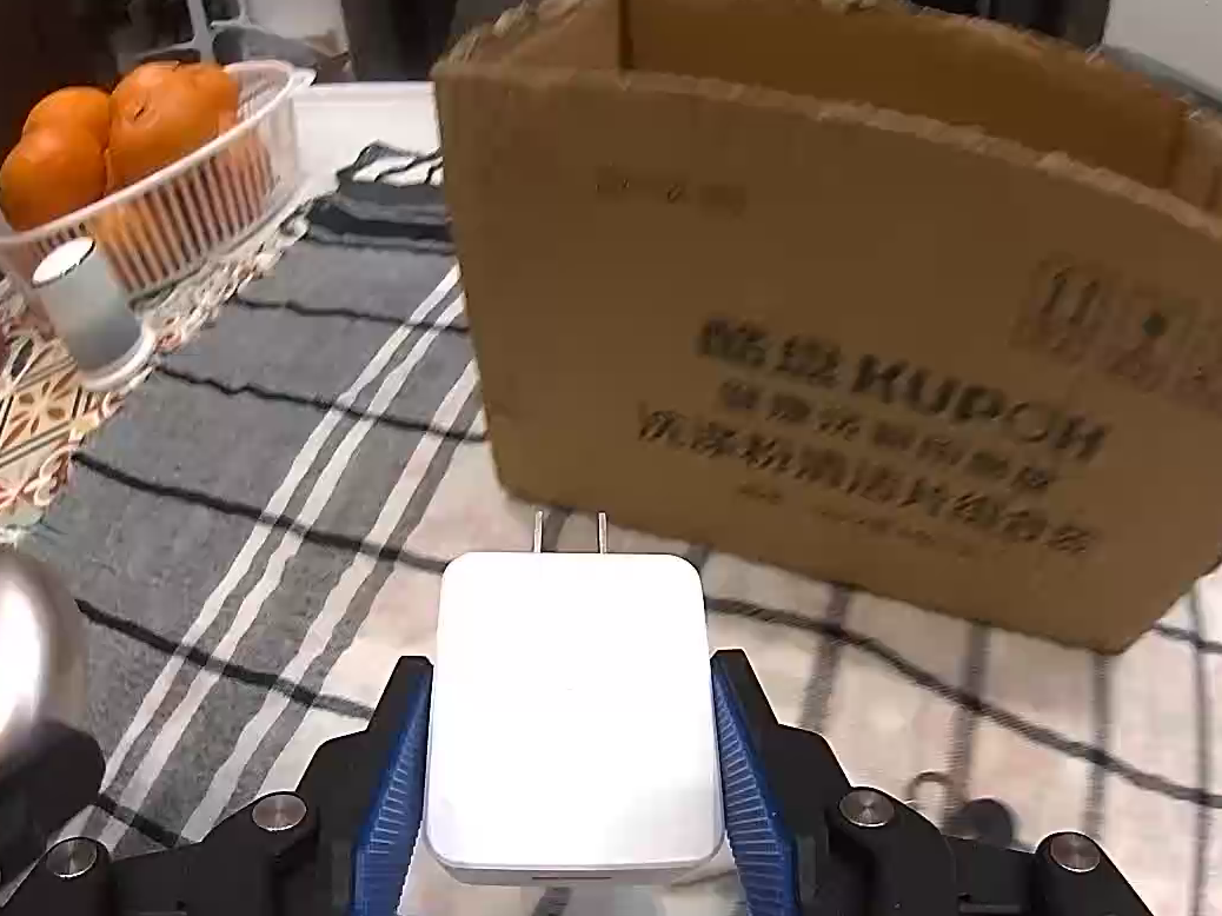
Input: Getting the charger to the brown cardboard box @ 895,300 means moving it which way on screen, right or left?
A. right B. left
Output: A.
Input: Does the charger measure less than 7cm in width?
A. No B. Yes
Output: B.
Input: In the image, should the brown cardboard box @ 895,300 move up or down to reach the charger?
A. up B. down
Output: B.
